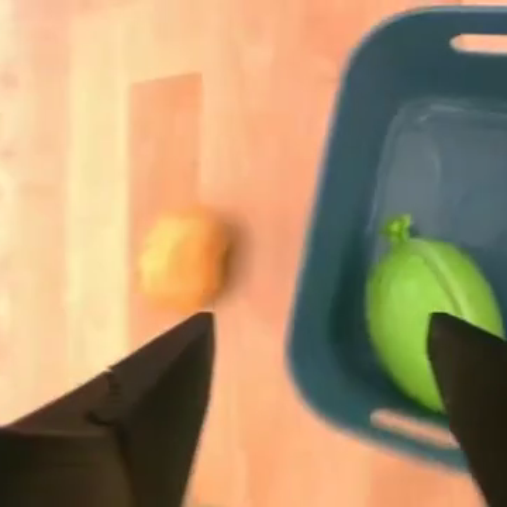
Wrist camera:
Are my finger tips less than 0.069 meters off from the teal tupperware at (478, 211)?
No.
